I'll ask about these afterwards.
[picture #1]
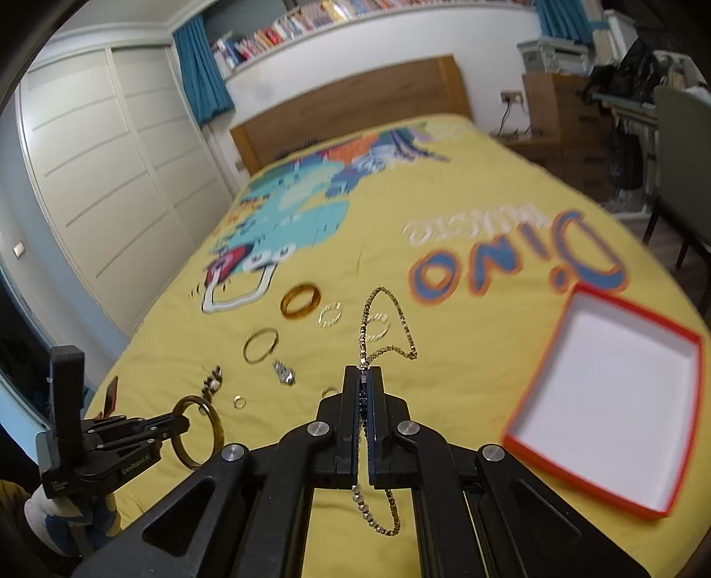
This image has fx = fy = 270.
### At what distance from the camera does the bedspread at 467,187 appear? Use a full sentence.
The camera depth at the bedspread at 467,187 is 62.2 cm.

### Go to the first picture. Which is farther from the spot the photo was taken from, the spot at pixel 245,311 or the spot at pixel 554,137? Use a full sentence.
Between the spot at pixel 554,137 and the spot at pixel 245,311, the one that lies farther from the camera is the spot at pixel 554,137.

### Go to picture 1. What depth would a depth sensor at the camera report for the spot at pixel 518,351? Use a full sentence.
The camera depth at the spot at pixel 518,351 is 26.5 cm.

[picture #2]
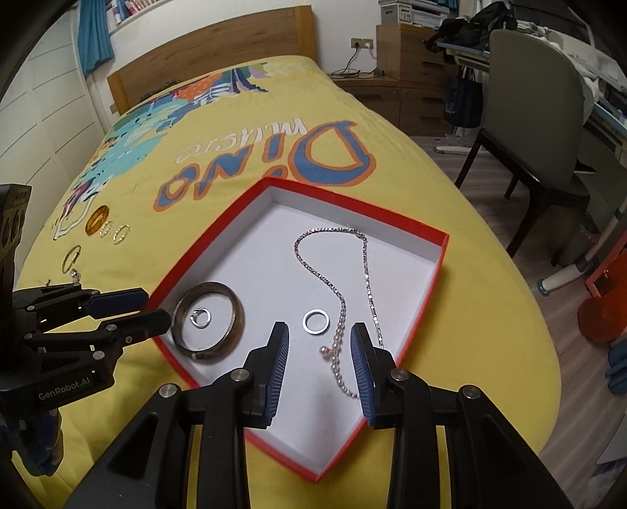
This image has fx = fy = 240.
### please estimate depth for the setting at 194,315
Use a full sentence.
The setting at 194,315 has a depth from the camera of 20.7 cm.

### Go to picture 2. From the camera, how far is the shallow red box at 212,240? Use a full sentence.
The estimated depth of the shallow red box at 212,240 from the camera is 22.8 cm.

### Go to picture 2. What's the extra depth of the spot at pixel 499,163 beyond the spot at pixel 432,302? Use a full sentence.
The additional distance from the camera to the spot at pixel 499,163, beyond the spot at pixel 432,302, is 101.6 cm.

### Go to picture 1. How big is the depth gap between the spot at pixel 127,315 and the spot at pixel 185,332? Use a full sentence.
From the camera, the spot at pixel 127,315 is more distant than the spot at pixel 185,332 by 40.7 cm.

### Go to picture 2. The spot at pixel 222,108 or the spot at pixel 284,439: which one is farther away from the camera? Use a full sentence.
Between the spot at pixel 222,108 and the spot at pixel 284,439, the object deeper in the scene is the spot at pixel 222,108.

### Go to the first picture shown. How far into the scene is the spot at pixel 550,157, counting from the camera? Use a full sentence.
The spot at pixel 550,157 lies at roughly 112.9 cm from the camera.

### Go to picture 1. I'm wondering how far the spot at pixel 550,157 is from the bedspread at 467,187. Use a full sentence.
A string stretched from the bedspread at 467,187 to the spot at pixel 550,157 would measure 109.9 cm.

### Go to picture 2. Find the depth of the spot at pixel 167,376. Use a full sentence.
From where the picture was taken, the spot at pixel 167,376 is about 17.2 cm away.

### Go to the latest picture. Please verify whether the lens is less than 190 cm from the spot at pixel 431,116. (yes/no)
yes

